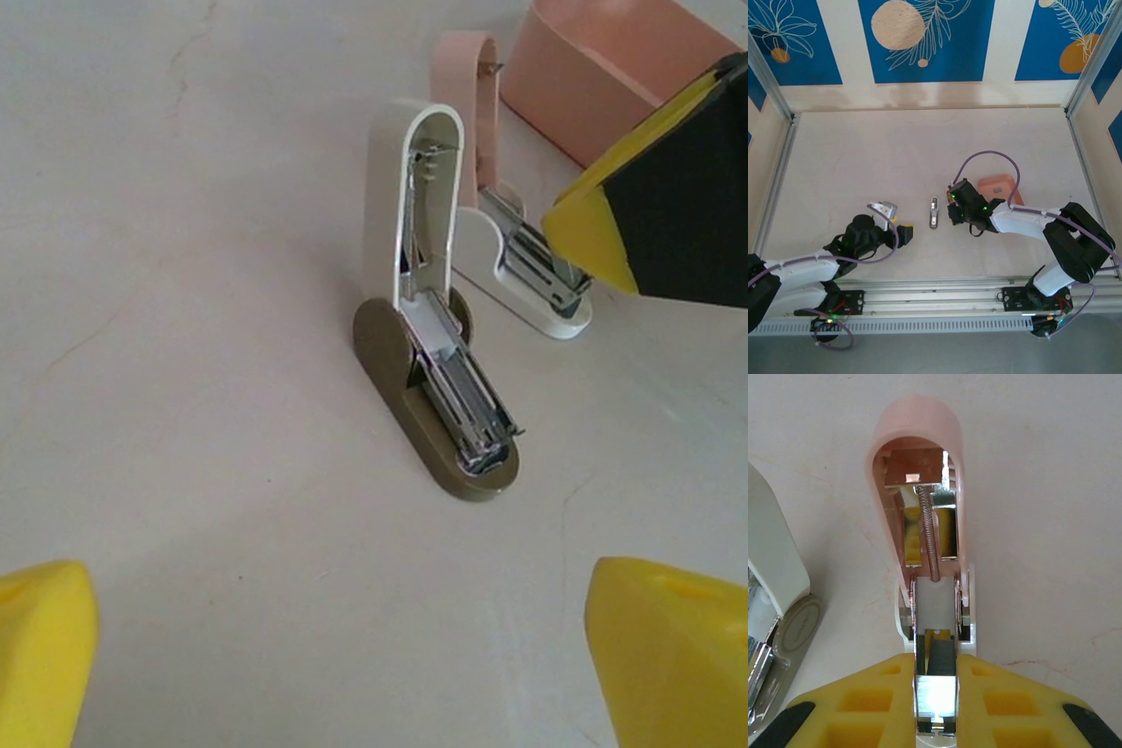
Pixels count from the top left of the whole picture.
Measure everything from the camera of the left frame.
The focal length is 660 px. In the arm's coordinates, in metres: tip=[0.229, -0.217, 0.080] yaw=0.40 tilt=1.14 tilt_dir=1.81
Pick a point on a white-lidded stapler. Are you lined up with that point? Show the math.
White-lidded stapler: pixel (430, 401)
Where the gripper would land, going straight down: (239, 686)
Error right in the picture: about 0.047 m
Error up in the picture: about 0.076 m
Picture right, in the arm's axes = (cos(yaw), sin(yaw)) = (cos(0.40), sin(0.40)) = (0.921, 0.389)
Picture up, in the arm's axes = (-sin(yaw), cos(yaw)) = (-0.389, 0.921)
Move = error right * picture right + error up * picture up = 0.047 * (0.921, 0.389) + 0.076 * (-0.389, 0.921) = (0.014, 0.088) m
Goal = tip + move = (0.229, -0.217) + (0.014, 0.088) = (0.243, -0.129) m
Length of the move = sqrt(0.014^2 + 0.088^2) = 0.089 m
Lined up (within 0.02 m)? 0.089 >= 0.02, so no
